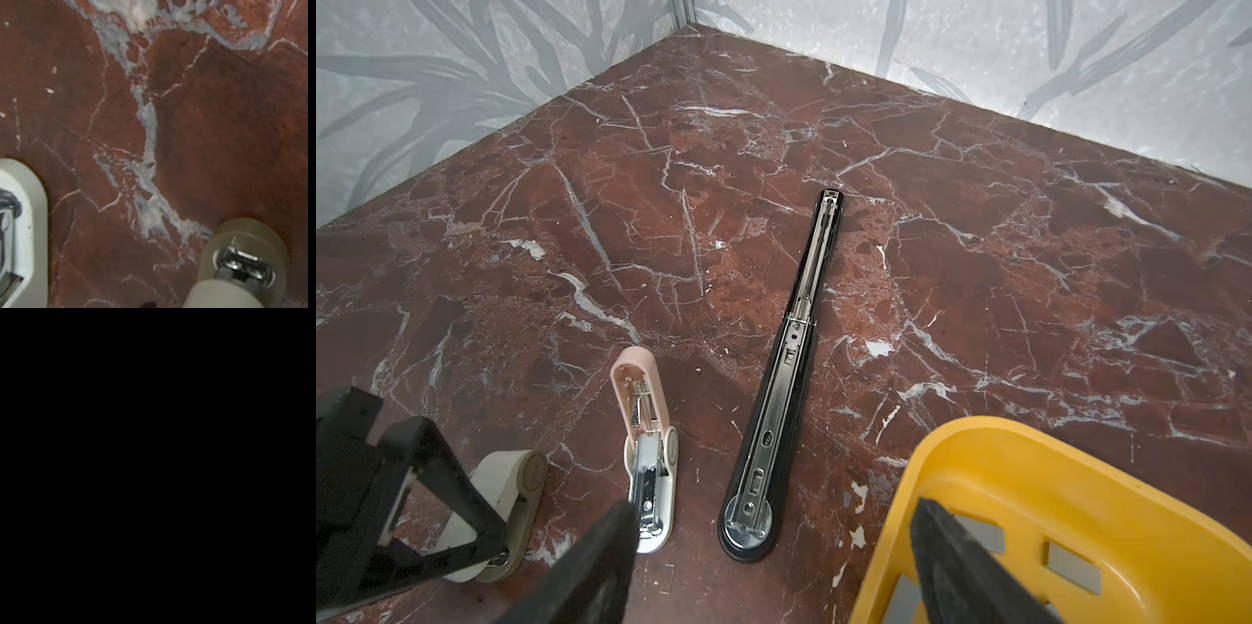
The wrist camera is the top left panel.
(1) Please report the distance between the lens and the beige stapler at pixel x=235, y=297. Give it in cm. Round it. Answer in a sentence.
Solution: I'd estimate 9 cm.
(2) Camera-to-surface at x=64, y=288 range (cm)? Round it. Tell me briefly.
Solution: About 17 cm from the camera.
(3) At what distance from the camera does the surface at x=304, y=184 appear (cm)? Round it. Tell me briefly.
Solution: Depth: 10 cm.
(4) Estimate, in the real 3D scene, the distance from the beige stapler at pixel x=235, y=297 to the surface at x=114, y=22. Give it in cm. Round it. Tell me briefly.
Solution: Close to 8 cm.
